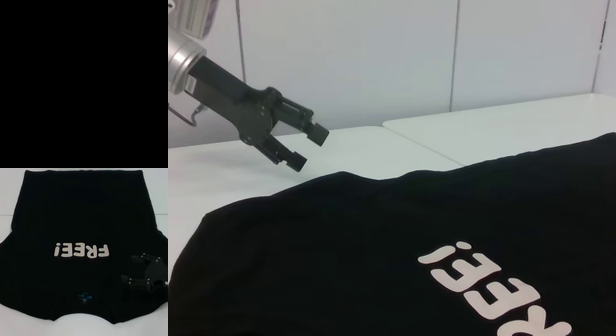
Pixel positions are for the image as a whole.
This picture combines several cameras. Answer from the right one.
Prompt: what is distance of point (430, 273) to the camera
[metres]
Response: 0.396 metres

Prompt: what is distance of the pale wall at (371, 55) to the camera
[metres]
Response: 0.867 metres

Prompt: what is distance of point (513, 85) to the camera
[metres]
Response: 1.034 metres

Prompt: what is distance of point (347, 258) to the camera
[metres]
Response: 0.415 metres

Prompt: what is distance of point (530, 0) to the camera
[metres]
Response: 0.972 metres

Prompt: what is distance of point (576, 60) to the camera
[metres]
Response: 1.083 metres

